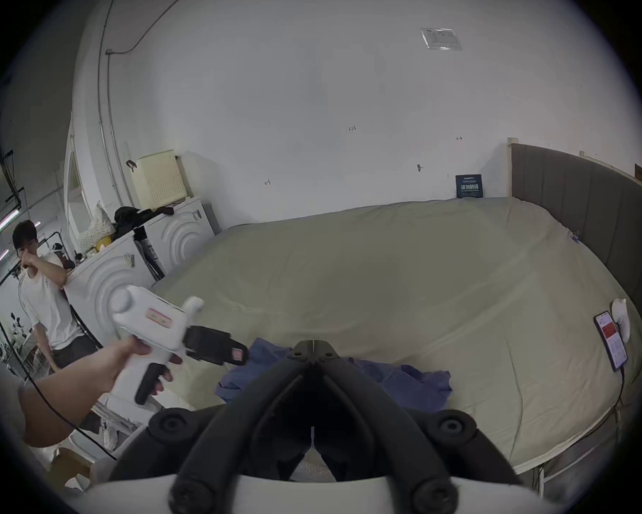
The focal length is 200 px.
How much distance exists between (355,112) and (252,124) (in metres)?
0.682

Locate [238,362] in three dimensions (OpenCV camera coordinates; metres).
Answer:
(-0.130, 0.167, 0.276)

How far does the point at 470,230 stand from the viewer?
0.606 meters

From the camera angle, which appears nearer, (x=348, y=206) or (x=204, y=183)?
(x=348, y=206)

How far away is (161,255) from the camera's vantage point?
1060 mm

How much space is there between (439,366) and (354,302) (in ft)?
0.818

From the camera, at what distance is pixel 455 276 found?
448mm

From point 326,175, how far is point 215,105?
3.349ft

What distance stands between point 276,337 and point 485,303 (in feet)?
1.573

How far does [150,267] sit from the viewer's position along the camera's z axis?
39.61 inches

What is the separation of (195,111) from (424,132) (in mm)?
1665

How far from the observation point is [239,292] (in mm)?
638

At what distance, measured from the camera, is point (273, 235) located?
1.070 meters

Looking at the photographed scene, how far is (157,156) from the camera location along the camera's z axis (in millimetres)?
1127

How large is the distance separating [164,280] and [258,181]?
90.1 centimetres

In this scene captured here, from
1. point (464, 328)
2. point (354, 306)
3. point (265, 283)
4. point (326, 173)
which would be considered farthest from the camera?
point (326, 173)

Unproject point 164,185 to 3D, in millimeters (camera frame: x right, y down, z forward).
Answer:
(-1254, -577, 1239)

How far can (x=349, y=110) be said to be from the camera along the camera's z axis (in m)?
0.941

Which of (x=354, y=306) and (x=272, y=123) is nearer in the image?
(x=354, y=306)

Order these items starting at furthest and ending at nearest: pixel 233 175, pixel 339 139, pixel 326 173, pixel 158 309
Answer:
pixel 233 175 → pixel 326 173 → pixel 339 139 → pixel 158 309

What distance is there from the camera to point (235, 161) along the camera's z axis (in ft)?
4.250

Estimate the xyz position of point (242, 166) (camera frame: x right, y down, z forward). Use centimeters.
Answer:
(-56.4, -65.7, 129.9)

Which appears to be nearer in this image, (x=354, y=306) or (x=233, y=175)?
(x=354, y=306)
